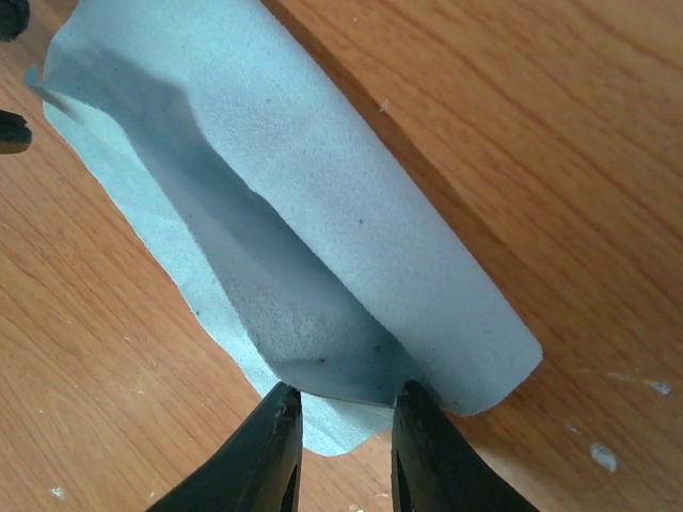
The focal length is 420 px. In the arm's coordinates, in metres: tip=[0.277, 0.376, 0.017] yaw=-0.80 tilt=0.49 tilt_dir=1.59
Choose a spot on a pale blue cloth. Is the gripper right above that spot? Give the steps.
Pale blue cloth: pixel (290, 229)
Where the gripper would land: (347, 396)
Offset right in the picture: about -0.013 m
Offset up in the picture: about 0.038 m
Picture right, in the arm's axes = (cos(yaw), sin(yaw)) = (cos(-0.80), sin(-0.80)) = (0.697, -0.717)
Picture up, in the arm's axes = (-sin(yaw), cos(yaw)) = (0.717, 0.697)
Move = offset right * picture right + offset up * picture up = -0.013 * (0.697, -0.717) + 0.038 * (0.717, 0.697) = (0.018, 0.036) m
Target = tip + move = (0.277, 0.376) + (0.018, 0.036) = (0.295, 0.412) m
Length of the move = sqrt(0.018^2 + 0.036^2) = 0.040 m
Lined up (within 0.02 m)? 0.040 >= 0.02, so no
